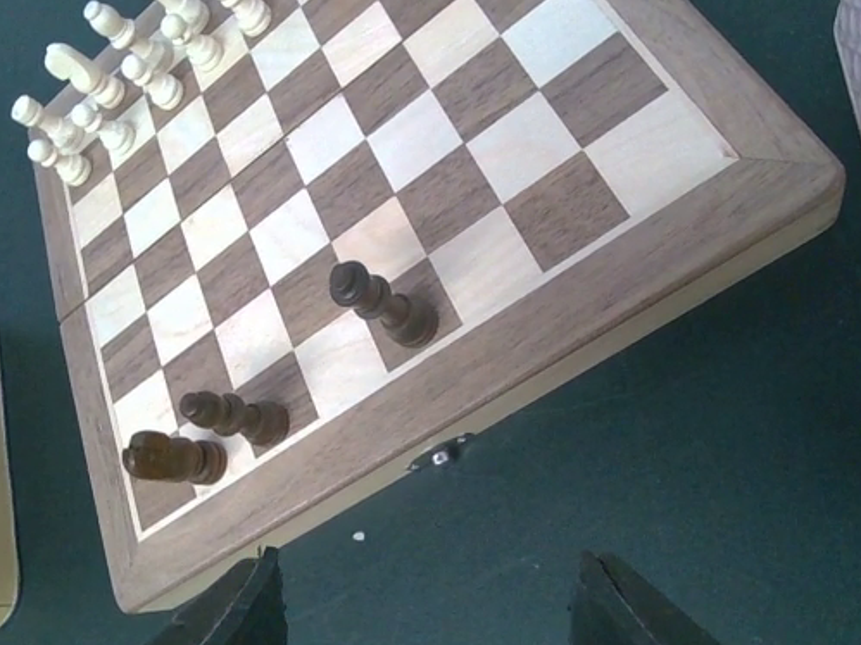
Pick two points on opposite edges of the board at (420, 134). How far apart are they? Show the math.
True size: about 26.9 cm
Edges: (69, 365), (614, 7)
Size in the image = sqrt((614 - 69)^2 + (365 - 7)^2) = 652 px
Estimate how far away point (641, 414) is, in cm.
21.1
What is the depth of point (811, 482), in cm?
18.5
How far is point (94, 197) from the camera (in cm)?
33.4
